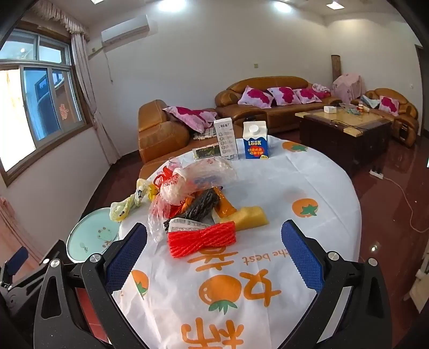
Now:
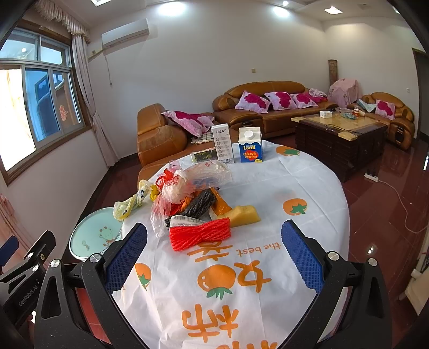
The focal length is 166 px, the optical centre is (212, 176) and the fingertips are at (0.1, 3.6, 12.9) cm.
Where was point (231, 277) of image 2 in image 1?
[236, 289]
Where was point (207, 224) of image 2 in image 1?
[209, 228]
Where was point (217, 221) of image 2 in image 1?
[221, 225]
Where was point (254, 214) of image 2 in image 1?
[261, 217]
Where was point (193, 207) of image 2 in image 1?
[194, 208]
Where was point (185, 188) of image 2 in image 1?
[185, 187]
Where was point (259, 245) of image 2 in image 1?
[268, 252]
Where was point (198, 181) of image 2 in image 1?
[199, 179]
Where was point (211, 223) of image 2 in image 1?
[214, 228]
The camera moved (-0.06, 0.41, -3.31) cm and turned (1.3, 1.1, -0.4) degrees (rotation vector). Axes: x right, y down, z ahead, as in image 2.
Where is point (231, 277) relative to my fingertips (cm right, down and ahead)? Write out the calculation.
Same point in image 1: (236, 289)
Lens distortion: too large to triangulate
Depth by eye ≈ 20.4 cm
Right of the camera ≈ 2.8 cm
Down from the camera ≈ 14.4 cm
Offset = (right, down, depth) - fingertips = (2.8, 14.4, 20.4) - (0.1, 3.6, 12.9) = (2.7, 10.8, 7.5) cm
Between the fingers? no
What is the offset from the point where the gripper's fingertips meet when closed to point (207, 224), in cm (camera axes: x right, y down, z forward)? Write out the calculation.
Same point in image 1: (209, 228)
Lens distortion: small
Without the rotation = (209, 228) rotated by (-1.3, -1.1, 0.4) degrees = (205, 232)
Disparity in y = 232 - 224 = 8 px, too small to triangulate
Depth by eye ≈ 28.1 cm
Right of the camera ≈ -0.9 cm
Down from the camera ≈ 8.3 cm
Offset = (right, down, depth) - fingertips = (-0.9, 8.3, 28.1) - (0.1, 3.6, 12.9) = (-1.0, 4.7, 15.2) cm
Between the fingers? no
